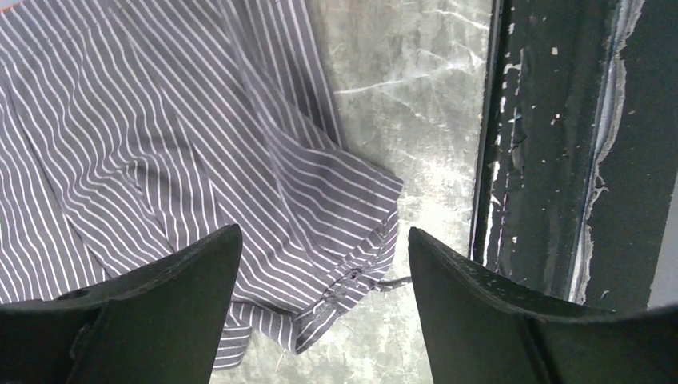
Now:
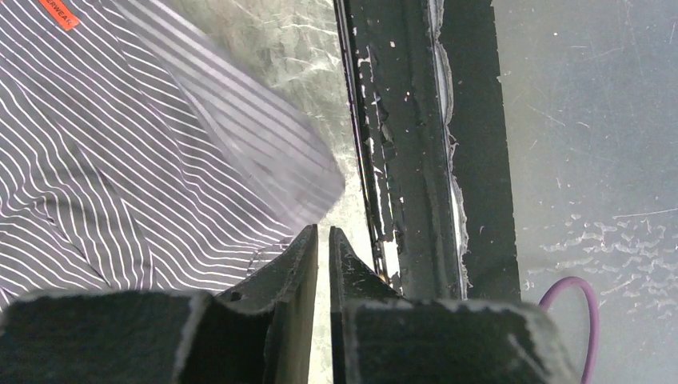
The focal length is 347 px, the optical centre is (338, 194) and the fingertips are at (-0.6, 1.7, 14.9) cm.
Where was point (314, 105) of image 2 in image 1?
[439, 111]
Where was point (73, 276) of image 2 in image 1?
[151, 248]
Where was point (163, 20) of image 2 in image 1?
out of view
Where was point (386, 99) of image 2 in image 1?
[528, 118]
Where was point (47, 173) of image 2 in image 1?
[143, 138]
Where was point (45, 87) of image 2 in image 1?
[153, 45]
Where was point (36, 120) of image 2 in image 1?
[140, 80]
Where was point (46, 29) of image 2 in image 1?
out of view
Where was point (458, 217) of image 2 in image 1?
[579, 274]
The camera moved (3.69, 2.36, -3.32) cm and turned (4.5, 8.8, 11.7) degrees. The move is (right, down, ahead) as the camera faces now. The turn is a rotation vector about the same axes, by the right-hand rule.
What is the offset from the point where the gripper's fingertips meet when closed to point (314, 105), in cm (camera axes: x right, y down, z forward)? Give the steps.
Match in image 1: (439, 111)
Lens distortion: small
Corrected for the turn = (439, 111) rotated by (-4.5, -8.8, -11.7) degrees = (367, 129)
Parallax in x = 367 - 314 = 53 px
Pixels from centre = 367 - 338 = 29 px
Depth = (focal length × move right - pixels from centre × move ahead) / parallax = (347 × 3.69 - 29 × (-3.32)) / 53 = (1280.43 - (-96.28)) / 53 = 1376.71 / 53 = 26.0 cm
Right of the camera = (x - centre x) × depth / focal length = (314 - 338) × 26.0 / 347 = -1.8 cm
Down from the camera = (y - centre y) × depth / focal length = (105 - 194) × 26.0 / 347 = -6.7 cm
From the fingertips = (right, down, depth) - fingertips = (-1.8, -6.7, 26.0) - (-0.6, 1.7, 14.9) = (-1.2, -8.4, 11.1) cm
Between the fingers? no
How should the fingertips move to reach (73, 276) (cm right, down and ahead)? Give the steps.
Match in image 1: (151, 248)
Lens distortion: small
Corrected for the turn = (151, 248) rotated by (-4.5, -8.8, -11.7) degrees = (91, 331)
Parallax in y = 331 - 276 = 55 px
Pixels from centre = 331 - 194 = 137 px
Depth = (focal length × move down - pixels from centre × move ahead) / parallax = (347 × 2.36 - 137 × (-3.32)) / 55 = (818.92 - (-454.84)) / 55 = 1273.76 / 55 = 23.2 cm
Right of the camera ≈ -18.0 cm
Down from the camera ≈ 5.6 cm
From the fingertips = (right, down, depth) - fingertips = (-18.0, 5.6, 23.2) - (-0.6, 1.7, 14.9) = (-17.4, 3.9, 8.3) cm
Between the fingers? no
